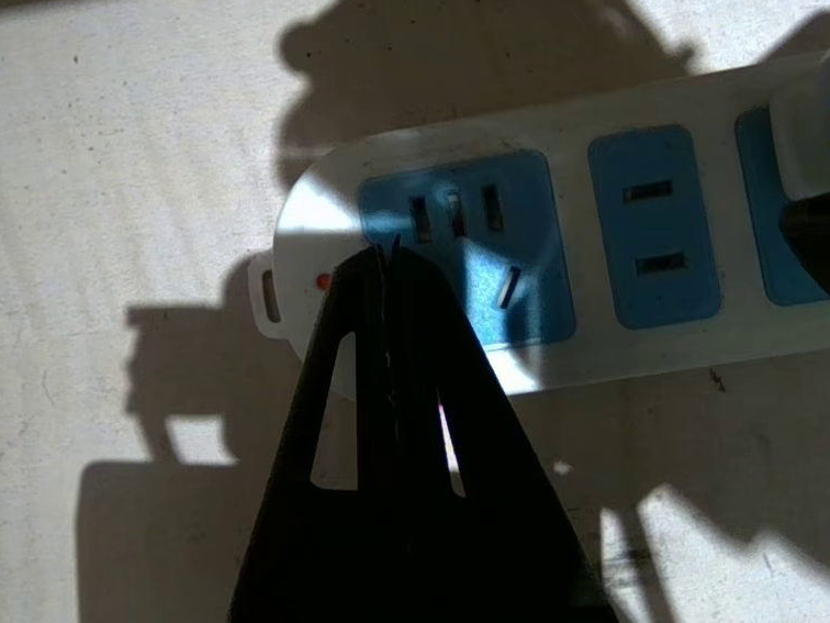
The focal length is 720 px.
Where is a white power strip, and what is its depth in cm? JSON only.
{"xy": [753, 330], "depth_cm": 12.3}
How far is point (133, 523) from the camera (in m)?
0.161
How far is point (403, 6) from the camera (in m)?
0.167
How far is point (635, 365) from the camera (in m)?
0.124
